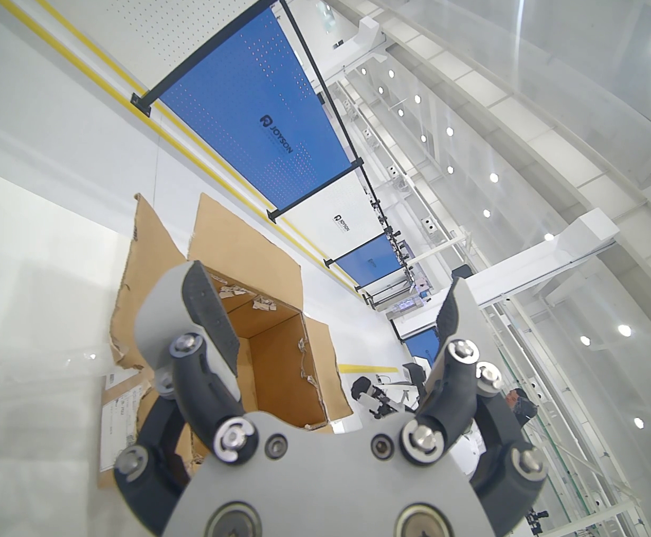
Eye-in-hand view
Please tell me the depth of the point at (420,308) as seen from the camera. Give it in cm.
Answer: About 691.7 cm.
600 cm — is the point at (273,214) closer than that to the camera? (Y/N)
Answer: Y.
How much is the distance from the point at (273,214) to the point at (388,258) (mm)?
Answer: About 2374 mm.
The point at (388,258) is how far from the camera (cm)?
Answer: About 442.1 cm.
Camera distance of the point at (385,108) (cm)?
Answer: About 983.1 cm.
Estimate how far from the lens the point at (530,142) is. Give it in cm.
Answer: About 627.6 cm.
